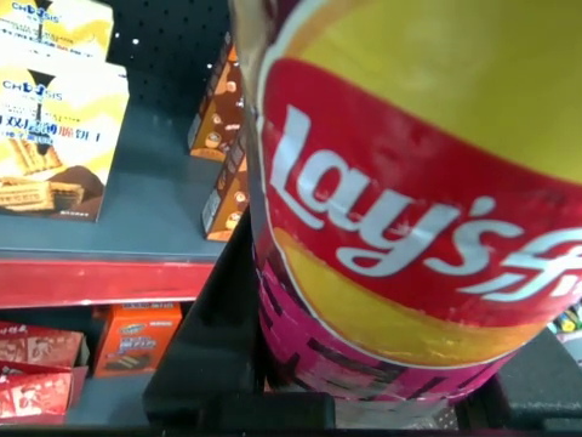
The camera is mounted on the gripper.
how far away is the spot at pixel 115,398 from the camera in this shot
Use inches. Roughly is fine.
Roughly 26 inches.
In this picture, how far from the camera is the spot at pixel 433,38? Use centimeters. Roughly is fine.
Roughly 4 centimeters.
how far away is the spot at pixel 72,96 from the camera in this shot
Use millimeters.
Roughly 300 millimeters.
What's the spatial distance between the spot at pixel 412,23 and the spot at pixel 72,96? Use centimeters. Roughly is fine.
Roughly 32 centimeters.
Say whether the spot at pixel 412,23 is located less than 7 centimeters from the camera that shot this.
Yes.
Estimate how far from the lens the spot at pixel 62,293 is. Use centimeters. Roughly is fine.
Roughly 35 centimeters.
